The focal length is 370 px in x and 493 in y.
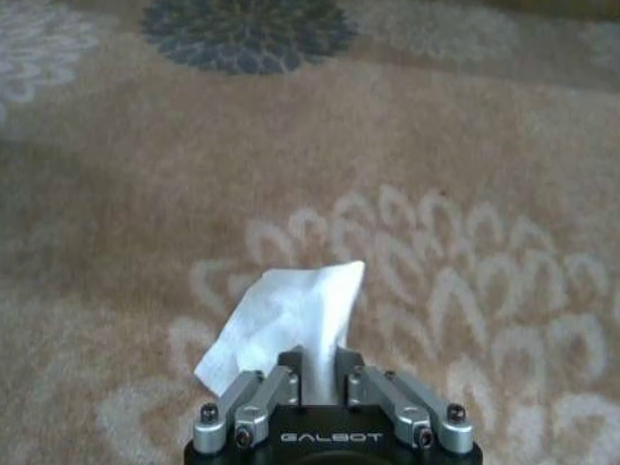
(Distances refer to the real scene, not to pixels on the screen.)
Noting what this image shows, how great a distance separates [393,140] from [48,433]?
36.2cm

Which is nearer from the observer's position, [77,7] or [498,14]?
[77,7]

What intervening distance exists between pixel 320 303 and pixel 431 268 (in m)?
0.12

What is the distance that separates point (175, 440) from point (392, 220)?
220mm

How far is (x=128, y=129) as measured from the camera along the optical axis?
40.3 cm

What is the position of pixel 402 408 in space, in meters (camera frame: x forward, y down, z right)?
(0.128, 0.046, 0.033)

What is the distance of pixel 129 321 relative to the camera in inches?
9.99

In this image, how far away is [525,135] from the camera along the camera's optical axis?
43.4 centimetres

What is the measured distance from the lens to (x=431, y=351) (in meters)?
0.25

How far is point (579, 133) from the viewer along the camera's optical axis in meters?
0.44

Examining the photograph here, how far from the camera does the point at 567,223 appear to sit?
1.117ft

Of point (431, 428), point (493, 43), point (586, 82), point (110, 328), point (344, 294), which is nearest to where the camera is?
point (431, 428)

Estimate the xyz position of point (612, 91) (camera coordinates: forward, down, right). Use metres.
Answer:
(0.516, -0.146, 0.418)

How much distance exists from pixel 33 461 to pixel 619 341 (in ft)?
1.25

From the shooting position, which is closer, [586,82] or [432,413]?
[432,413]

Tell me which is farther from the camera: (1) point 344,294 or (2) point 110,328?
(2) point 110,328

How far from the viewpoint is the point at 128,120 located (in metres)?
0.41

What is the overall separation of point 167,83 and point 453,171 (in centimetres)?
35.8

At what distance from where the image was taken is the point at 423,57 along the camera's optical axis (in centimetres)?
56.0

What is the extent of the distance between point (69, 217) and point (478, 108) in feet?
1.52

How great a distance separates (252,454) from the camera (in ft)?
0.38

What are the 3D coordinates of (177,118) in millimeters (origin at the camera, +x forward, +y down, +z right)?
(421, -99, -152)

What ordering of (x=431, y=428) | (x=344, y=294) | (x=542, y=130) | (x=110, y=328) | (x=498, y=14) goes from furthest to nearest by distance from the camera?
(x=498, y=14) > (x=542, y=130) > (x=110, y=328) > (x=344, y=294) > (x=431, y=428)
